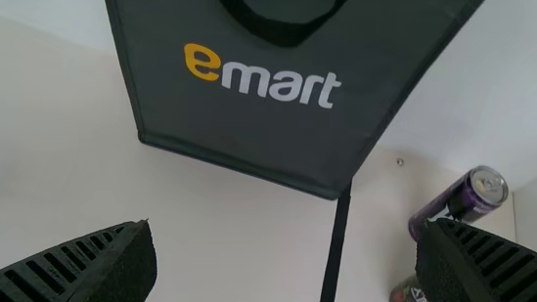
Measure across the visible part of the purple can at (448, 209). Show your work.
Real span ~ 15.3 cm
Edges: (410, 232), (503, 177)
Apparent span = sqrt((503 - 410)**2 + (232 - 177)**2) = 108 px
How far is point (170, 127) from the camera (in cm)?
48.1
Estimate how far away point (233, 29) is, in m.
0.319
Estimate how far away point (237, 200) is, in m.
0.528
